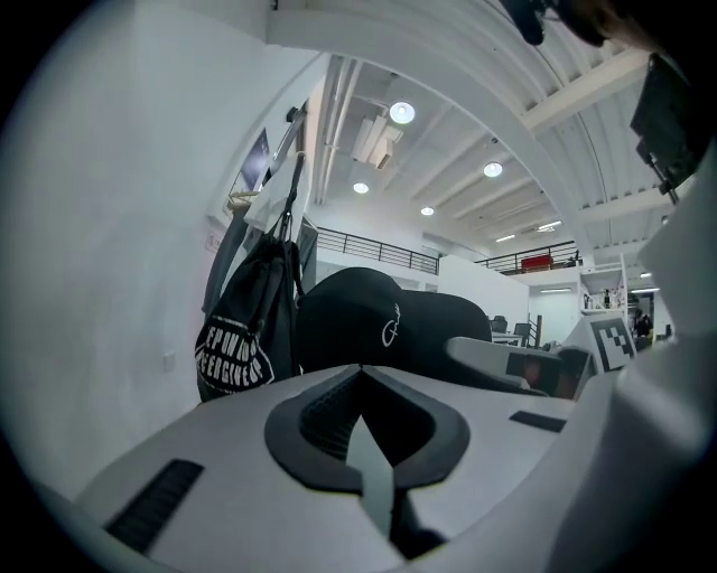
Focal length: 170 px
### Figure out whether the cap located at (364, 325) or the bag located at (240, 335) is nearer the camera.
The cap

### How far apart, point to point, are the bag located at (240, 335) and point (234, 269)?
0.47 meters

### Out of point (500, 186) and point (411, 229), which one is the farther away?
Point (411, 229)

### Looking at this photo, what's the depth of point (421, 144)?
4.07 meters

